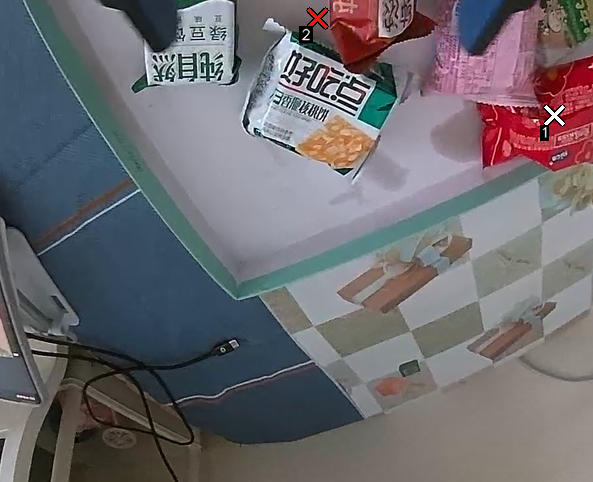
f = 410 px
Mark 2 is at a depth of 17.3 centimeters.
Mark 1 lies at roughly 17.7 centimeters from the camera.
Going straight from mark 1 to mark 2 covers 13.7 centimeters.
